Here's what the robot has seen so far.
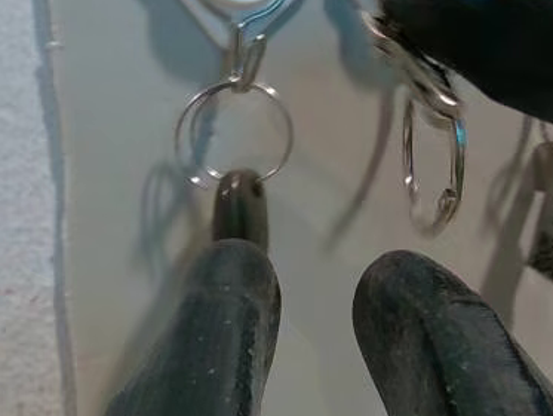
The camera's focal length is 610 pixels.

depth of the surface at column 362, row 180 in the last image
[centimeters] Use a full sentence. From the lens, the surface at column 362, row 180 in the last image is about 18.6 centimetres away.
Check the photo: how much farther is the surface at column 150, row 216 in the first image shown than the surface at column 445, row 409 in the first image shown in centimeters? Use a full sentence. Relative to the camera, the surface at column 150, row 216 in the first image shown is deeper than the surface at column 445, row 409 in the first image shown by 10.0 centimetres.
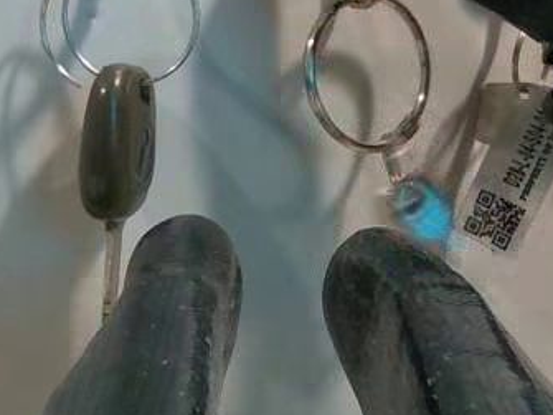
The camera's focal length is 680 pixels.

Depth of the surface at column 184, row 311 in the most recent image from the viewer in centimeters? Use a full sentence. Seen from the camera, the surface at column 184, row 311 in the most recent image lies at a depth of 7.2 centimetres.
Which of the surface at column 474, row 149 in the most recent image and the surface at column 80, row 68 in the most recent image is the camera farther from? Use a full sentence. Checking the surface at column 474, row 149 in the most recent image against the surface at column 80, row 68 in the most recent image, the farther from the camera turns out to be the surface at column 474, row 149 in the most recent image.
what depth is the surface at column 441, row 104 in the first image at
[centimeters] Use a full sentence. Along the camera's viewing axis, the surface at column 441, row 104 in the first image is 14.1 centimetres out.
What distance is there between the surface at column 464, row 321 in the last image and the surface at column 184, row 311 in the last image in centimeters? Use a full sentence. A straight line from the surface at column 464, row 321 in the last image to the surface at column 184, row 311 in the last image would be 3.0 centimetres long.
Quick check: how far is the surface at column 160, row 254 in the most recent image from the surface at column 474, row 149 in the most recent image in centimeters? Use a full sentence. Measured in 3D, the distance from the surface at column 160, row 254 in the most recent image to the surface at column 474, row 149 in the most recent image is 15.1 centimetres.
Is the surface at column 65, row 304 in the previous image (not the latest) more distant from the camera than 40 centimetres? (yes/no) No.
